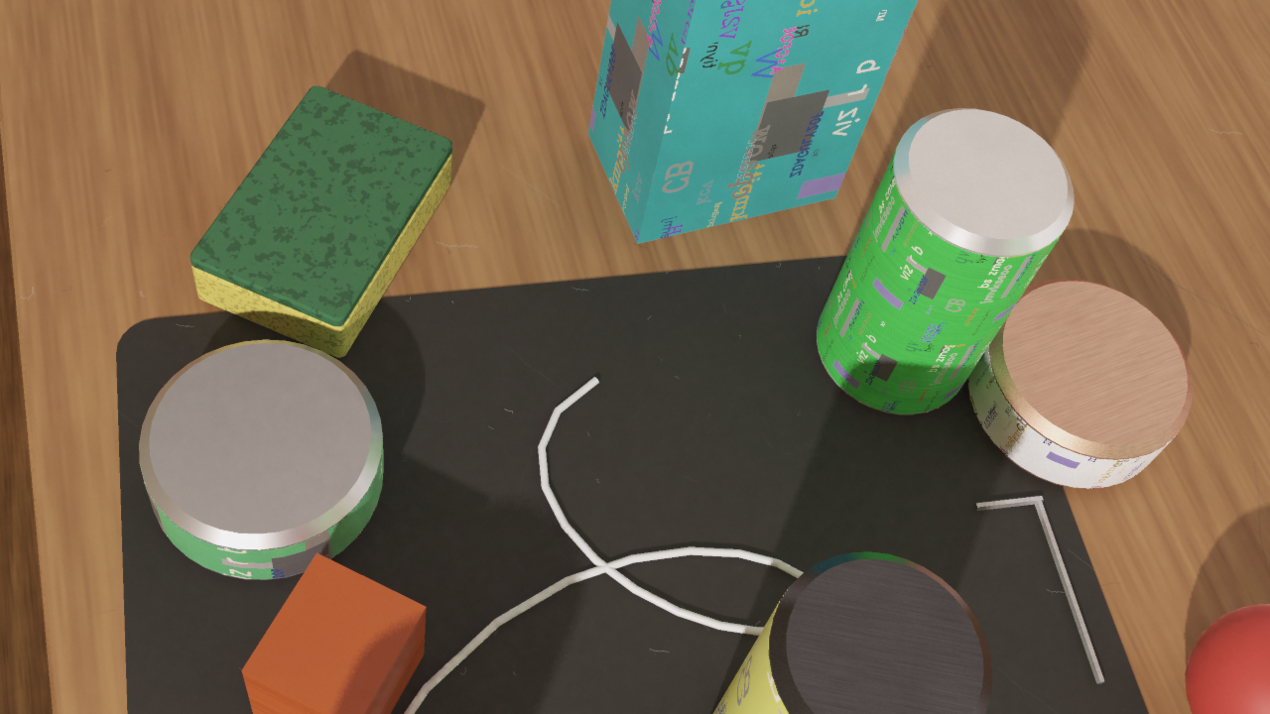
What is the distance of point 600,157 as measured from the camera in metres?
0.653

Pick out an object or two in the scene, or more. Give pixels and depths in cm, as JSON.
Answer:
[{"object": "can", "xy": [942, 258], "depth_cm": 51.5}]

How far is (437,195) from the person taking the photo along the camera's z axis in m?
0.620

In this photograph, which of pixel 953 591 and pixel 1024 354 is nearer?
pixel 953 591

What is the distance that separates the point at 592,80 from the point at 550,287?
118 mm

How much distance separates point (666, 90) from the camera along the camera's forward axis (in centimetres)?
55.8

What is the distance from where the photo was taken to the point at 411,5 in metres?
0.688

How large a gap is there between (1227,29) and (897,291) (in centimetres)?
33.4

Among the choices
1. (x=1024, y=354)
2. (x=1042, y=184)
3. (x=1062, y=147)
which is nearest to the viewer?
(x=1042, y=184)

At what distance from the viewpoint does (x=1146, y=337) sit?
1.974 feet

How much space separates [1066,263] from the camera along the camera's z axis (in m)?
0.663

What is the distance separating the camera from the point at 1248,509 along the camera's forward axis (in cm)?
60.8

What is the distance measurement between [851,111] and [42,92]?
34.6 cm

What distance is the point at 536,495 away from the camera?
0.565m

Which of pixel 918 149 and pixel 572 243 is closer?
pixel 918 149

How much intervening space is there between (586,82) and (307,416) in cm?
23.1

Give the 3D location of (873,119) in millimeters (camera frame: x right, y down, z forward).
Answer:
(112, -112, 692)

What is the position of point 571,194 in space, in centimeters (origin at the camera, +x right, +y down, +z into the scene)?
(-2.8, -7.1, 64.4)
